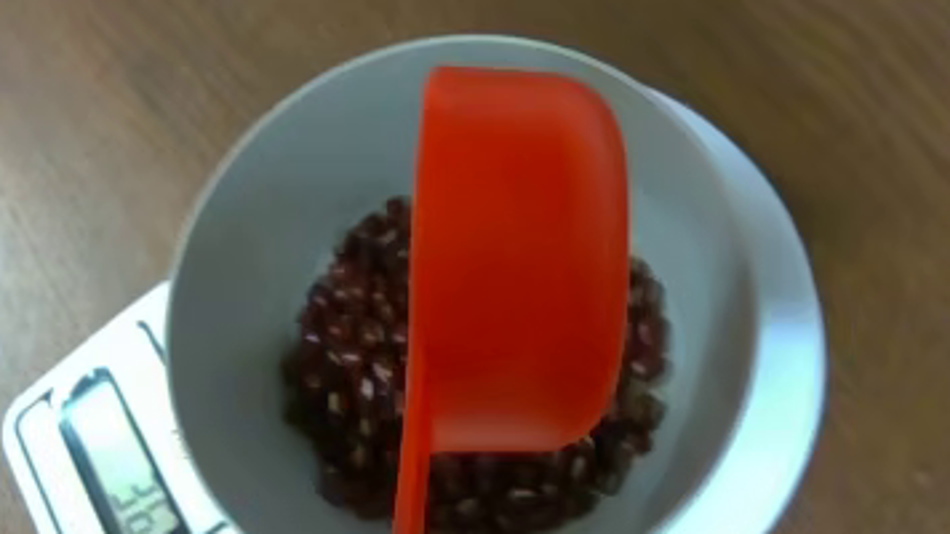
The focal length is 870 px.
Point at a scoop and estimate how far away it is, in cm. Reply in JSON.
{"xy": [521, 206], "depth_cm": 11.4}
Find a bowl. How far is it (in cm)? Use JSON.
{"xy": [313, 169], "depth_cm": 20.6}
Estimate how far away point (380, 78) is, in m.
0.20
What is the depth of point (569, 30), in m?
0.28
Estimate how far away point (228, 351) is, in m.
0.20
